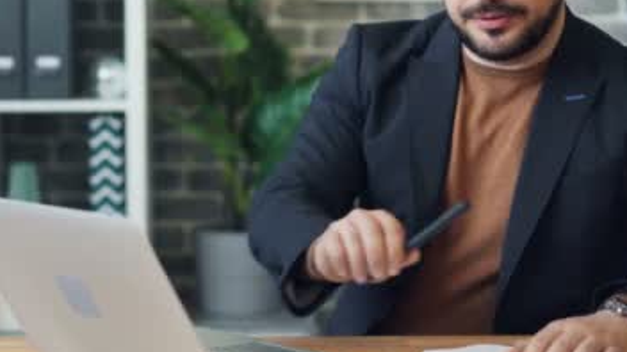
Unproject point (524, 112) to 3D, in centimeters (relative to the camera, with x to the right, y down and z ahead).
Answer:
(32, -10, 204)

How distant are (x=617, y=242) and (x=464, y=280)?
0.75ft

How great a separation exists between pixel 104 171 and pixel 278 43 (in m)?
0.63

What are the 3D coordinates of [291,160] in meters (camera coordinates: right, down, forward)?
(-0.03, -0.02, 2.04)

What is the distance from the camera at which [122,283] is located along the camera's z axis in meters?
1.31

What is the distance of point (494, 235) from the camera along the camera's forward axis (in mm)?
1969

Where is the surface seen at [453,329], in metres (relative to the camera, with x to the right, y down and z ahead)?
(0.21, 0.23, 2.00)

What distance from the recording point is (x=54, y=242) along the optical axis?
137cm

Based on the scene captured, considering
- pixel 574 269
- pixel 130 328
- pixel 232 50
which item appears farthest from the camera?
pixel 232 50

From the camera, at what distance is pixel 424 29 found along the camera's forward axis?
6.85 ft

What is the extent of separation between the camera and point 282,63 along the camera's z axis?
145 inches

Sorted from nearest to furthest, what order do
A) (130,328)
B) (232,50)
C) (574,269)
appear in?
(130,328)
(574,269)
(232,50)

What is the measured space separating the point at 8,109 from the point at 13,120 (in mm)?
376

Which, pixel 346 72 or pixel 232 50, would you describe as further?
pixel 232 50

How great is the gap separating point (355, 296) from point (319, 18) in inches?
79.9

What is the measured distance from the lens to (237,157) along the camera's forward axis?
12.1 ft

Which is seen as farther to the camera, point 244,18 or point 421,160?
point 244,18

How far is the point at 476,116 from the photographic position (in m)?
2.04

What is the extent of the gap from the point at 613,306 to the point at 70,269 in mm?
632

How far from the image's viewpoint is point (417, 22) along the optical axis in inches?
83.5

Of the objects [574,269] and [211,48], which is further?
[211,48]

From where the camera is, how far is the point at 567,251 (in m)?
1.91

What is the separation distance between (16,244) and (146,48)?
2.25 m
